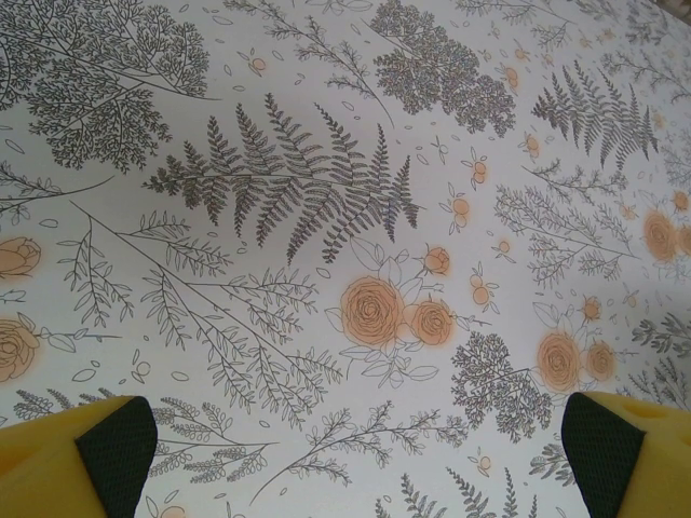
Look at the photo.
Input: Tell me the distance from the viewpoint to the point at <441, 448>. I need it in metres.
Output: 0.244 m
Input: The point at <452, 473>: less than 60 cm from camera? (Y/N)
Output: Y
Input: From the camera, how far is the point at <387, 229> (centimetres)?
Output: 26.0 cm
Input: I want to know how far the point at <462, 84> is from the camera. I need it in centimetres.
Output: 31.0 cm
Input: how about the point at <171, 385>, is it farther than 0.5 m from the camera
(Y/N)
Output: N
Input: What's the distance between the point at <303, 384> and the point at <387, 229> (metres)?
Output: 0.104 m
